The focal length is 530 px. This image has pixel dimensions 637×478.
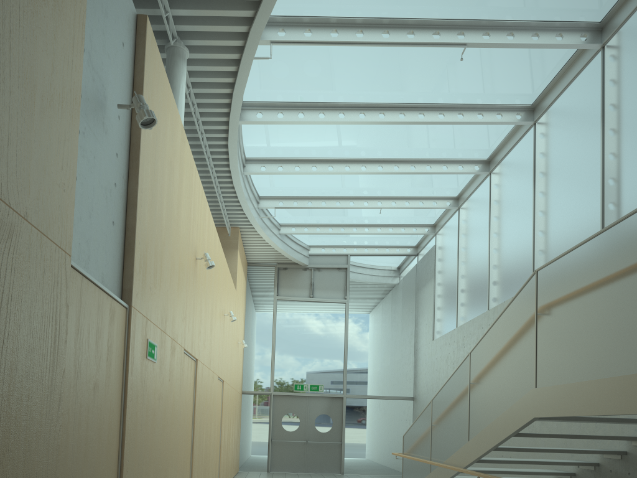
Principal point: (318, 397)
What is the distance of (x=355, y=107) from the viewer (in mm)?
7816

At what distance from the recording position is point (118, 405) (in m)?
3.47

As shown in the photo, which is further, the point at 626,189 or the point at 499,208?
the point at 499,208

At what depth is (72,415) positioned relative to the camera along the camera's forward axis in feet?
8.87

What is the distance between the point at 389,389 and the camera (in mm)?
14578

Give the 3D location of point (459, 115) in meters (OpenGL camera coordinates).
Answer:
(2.18, 4.35, -8.16)

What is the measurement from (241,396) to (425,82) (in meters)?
8.80

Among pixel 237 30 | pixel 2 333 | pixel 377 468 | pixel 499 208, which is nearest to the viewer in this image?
pixel 2 333

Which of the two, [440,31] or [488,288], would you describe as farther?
[488,288]

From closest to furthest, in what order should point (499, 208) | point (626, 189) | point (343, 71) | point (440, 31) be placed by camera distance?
point (626, 189) < point (440, 31) < point (343, 71) < point (499, 208)

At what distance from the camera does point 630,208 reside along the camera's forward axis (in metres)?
5.73

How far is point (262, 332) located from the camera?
1440 cm

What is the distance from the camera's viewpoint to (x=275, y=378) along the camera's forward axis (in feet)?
47.1

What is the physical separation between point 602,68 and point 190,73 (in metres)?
4.91

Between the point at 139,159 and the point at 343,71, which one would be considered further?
the point at 343,71

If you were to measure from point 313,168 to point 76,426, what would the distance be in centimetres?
838

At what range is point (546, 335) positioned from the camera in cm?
428

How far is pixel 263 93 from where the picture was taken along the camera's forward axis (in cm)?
741

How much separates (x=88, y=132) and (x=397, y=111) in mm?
6219

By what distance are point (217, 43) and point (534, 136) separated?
497 cm

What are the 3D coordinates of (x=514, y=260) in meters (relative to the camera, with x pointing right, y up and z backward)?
(3.18, 2.22, -8.56)

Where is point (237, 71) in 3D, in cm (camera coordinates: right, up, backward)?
(-96, 385, -625)

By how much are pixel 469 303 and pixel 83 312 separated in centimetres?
896
